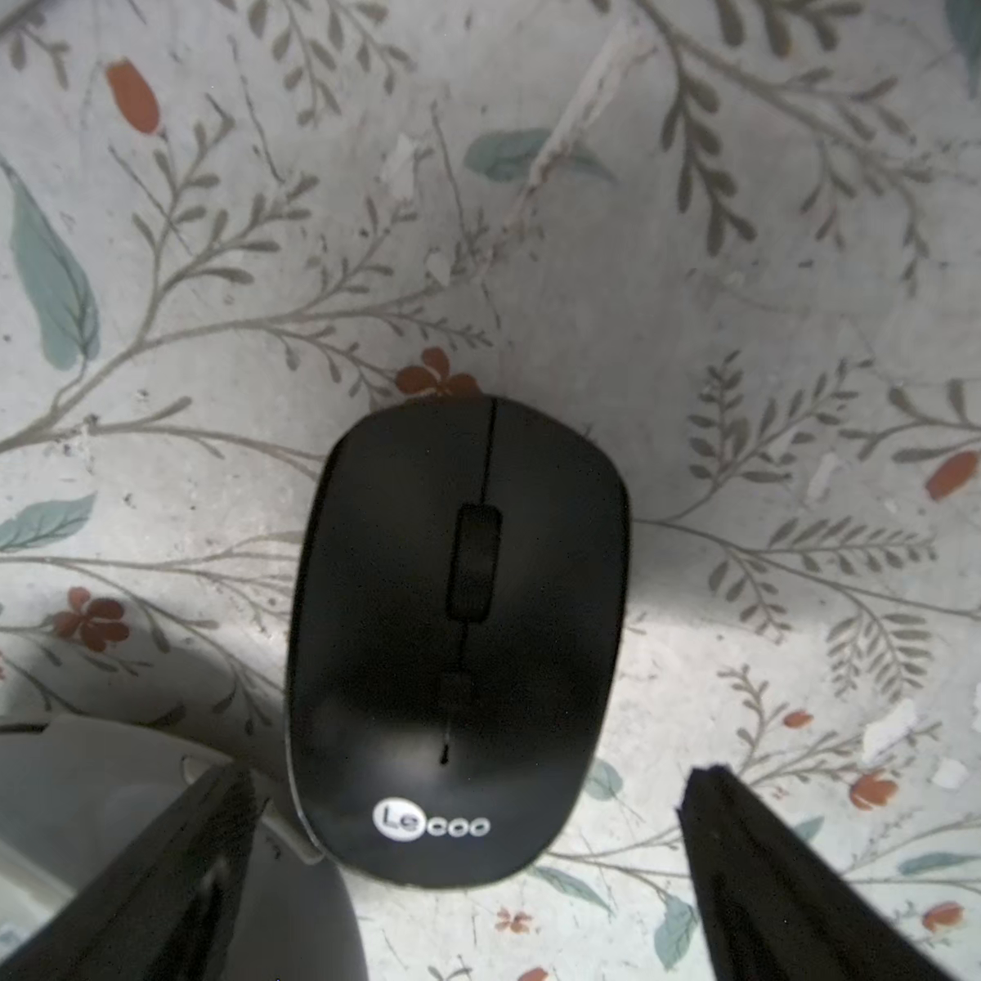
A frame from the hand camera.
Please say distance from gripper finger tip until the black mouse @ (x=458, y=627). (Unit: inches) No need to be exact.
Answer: approximately 1 in
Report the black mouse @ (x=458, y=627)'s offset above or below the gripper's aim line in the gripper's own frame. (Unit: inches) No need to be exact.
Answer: up by 1 in
